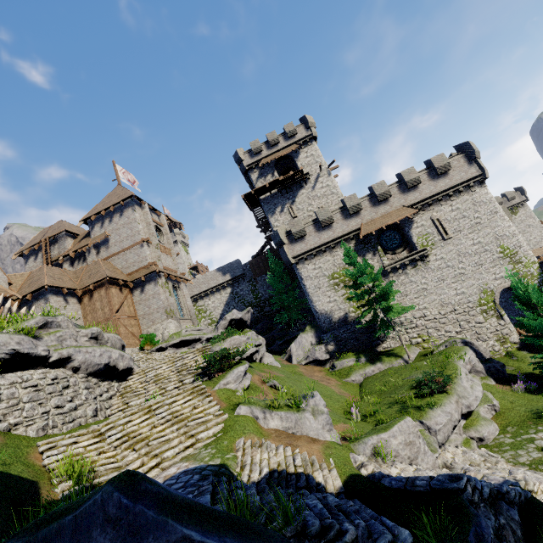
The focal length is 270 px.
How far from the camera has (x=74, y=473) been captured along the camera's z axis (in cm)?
725

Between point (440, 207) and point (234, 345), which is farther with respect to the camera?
point (440, 207)

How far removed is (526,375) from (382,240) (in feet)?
48.9

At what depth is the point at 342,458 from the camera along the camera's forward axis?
346 inches

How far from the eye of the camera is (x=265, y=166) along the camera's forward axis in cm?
3691

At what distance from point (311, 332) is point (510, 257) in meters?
18.9

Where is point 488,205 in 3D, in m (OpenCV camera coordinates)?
(20.21, -6.13, 25.31)

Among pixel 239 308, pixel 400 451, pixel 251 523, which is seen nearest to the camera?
pixel 251 523

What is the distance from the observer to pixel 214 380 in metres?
13.3

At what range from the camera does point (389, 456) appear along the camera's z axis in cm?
940

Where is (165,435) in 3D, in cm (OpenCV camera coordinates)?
(-372, 574, 949)

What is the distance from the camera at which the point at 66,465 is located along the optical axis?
7547 mm

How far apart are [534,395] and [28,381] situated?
24.9 metres

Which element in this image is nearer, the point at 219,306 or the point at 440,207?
the point at 440,207

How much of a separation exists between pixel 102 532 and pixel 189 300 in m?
29.1

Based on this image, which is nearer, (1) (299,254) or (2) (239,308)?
(1) (299,254)

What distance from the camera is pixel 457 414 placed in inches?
522

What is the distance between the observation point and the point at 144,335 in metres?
23.5

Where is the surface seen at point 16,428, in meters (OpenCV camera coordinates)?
(-8.44, 5.18, 8.99)

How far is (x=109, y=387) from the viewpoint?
1411cm

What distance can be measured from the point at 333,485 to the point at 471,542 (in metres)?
3.51

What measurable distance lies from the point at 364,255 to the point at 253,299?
2007cm

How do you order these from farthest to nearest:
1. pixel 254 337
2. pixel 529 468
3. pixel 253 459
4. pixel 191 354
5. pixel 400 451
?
pixel 254 337, pixel 191 354, pixel 529 468, pixel 400 451, pixel 253 459
